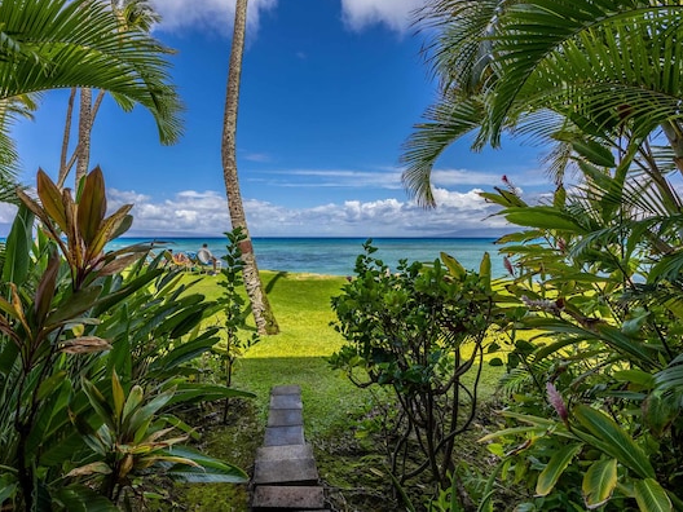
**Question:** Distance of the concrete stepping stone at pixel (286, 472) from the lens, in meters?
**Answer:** 2.770 m

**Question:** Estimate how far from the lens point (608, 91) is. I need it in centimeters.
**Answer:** 264.5 cm

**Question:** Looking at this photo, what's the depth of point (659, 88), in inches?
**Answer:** 100.7 in

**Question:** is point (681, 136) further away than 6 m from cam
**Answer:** No

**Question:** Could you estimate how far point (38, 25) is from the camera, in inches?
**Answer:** 114.1 in

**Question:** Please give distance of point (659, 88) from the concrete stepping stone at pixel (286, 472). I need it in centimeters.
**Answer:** 306.8 cm

